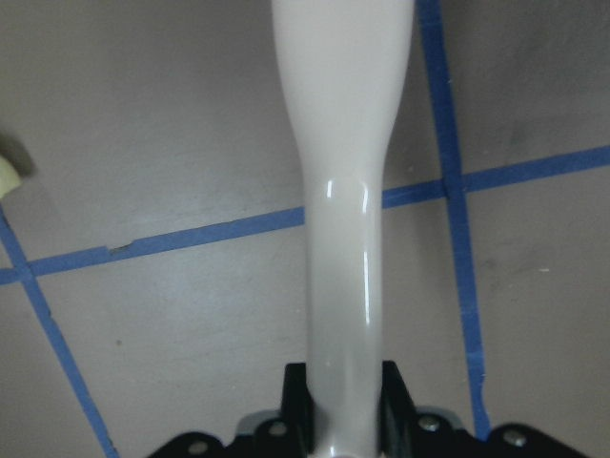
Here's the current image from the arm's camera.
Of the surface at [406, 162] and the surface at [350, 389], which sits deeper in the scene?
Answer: the surface at [406, 162]
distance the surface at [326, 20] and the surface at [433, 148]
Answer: 11.7cm
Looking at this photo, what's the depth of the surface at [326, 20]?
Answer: 11.5cm
